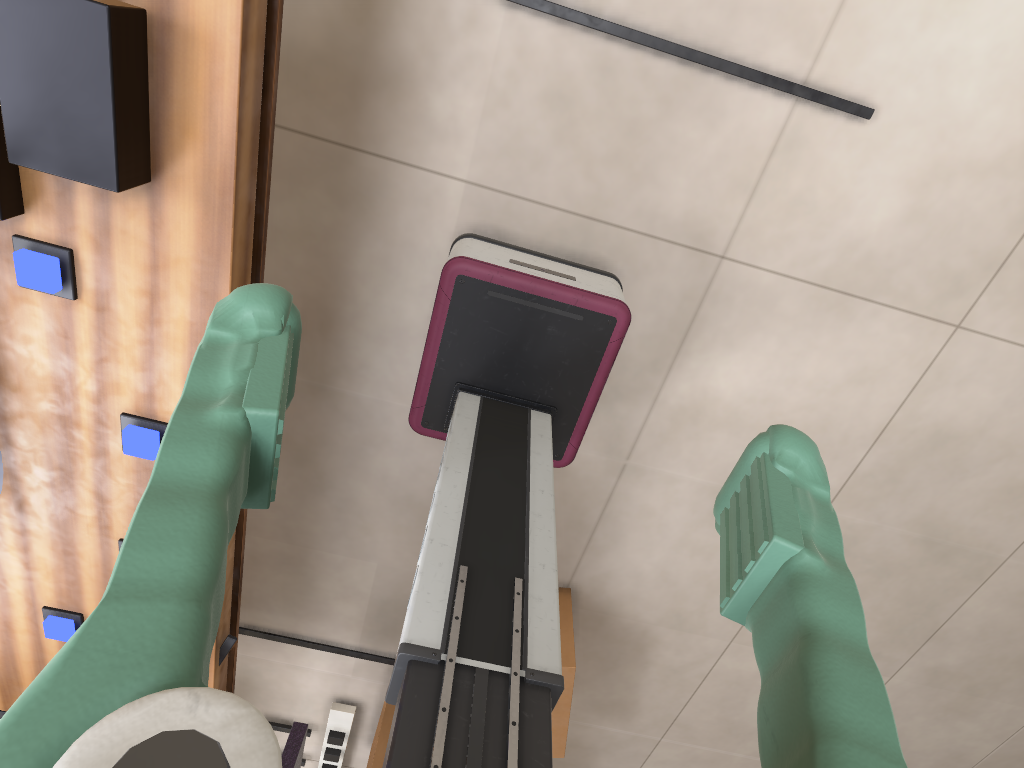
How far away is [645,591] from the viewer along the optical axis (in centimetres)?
186.9

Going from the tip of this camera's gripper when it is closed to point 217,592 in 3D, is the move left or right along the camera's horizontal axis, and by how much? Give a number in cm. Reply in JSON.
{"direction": "left", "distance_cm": 3.9}

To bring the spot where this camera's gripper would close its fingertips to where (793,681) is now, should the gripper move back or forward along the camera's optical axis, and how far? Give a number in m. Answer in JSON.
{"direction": "back", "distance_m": 0.051}

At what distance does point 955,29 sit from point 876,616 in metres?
1.647

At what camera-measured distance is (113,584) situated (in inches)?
2.49

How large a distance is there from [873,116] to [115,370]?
1.380 meters

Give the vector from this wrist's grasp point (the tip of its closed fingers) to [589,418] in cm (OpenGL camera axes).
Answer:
(16.6, -6.9, -114.7)

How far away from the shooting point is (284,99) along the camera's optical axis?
3.952ft

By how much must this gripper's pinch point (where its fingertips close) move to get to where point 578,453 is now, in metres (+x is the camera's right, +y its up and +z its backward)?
(0.179, -0.185, -1.479)

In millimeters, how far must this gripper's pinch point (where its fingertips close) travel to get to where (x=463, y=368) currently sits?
1092

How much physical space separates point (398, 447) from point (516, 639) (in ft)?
3.104

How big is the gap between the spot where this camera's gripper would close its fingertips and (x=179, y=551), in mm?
80

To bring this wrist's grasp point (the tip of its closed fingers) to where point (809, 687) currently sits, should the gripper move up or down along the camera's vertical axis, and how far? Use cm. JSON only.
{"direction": "down", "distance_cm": 3.6}

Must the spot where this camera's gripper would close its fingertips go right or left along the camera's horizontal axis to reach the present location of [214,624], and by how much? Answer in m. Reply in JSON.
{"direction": "left", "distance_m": 0.040}

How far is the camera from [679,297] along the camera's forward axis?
1384mm

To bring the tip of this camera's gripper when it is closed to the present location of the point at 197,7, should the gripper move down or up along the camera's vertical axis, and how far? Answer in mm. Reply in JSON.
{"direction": "up", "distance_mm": 309}

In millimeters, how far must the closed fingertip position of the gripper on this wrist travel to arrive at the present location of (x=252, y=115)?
534

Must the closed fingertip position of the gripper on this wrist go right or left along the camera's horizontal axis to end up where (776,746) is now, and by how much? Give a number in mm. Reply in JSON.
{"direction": "right", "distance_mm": 34}

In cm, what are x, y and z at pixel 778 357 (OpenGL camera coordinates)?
(65.6, 6.5, -145.1)

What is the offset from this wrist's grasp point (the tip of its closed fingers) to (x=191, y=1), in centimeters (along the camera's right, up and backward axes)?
(-26.0, 31.2, -33.7)
